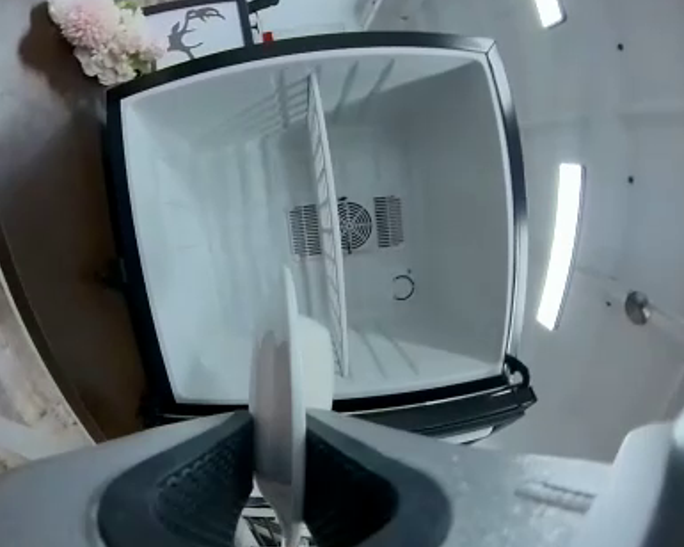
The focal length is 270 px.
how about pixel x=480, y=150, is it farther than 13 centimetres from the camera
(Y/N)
Y

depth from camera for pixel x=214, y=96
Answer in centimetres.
25 centimetres

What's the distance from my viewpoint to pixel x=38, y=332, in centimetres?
13 centimetres

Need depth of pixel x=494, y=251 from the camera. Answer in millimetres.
316 millimetres

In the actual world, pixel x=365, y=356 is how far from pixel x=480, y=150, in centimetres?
30 centimetres

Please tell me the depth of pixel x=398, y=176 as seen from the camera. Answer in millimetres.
471 millimetres

